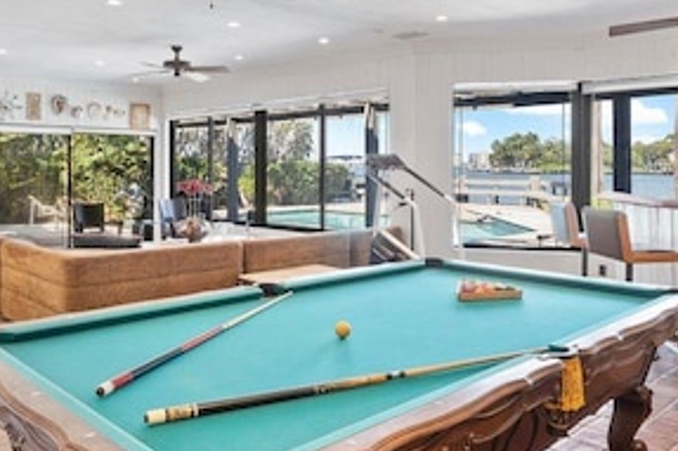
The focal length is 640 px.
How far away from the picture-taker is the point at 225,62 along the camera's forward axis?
8.66 metres

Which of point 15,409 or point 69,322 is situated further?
point 69,322

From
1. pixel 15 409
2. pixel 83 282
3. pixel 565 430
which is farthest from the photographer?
pixel 83 282

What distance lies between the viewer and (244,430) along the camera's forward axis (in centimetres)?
154

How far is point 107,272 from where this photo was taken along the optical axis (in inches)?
187

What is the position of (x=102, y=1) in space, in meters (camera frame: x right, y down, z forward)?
(-2.03, -1.93, 5.15)

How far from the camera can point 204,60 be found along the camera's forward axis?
8.42m

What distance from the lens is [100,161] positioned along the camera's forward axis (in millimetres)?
10445

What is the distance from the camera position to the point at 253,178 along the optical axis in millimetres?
9877

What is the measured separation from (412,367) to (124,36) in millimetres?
5828

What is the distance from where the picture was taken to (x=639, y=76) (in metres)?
6.49

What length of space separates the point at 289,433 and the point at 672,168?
632cm

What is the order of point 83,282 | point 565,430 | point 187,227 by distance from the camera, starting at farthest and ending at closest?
point 187,227 > point 83,282 > point 565,430

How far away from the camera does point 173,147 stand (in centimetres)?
1113

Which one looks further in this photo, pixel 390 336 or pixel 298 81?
pixel 298 81

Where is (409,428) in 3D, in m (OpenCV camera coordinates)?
(0.15, 0.44, 1.47)

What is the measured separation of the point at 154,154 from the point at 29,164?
218 cm

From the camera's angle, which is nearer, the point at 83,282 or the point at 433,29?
the point at 83,282

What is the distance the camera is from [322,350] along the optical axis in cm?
218

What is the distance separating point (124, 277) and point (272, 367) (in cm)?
322

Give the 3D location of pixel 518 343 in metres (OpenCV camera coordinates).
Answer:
(0.61, 0.40, 2.30)

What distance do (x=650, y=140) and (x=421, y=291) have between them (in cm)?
476

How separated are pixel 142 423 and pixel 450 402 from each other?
29.6 inches
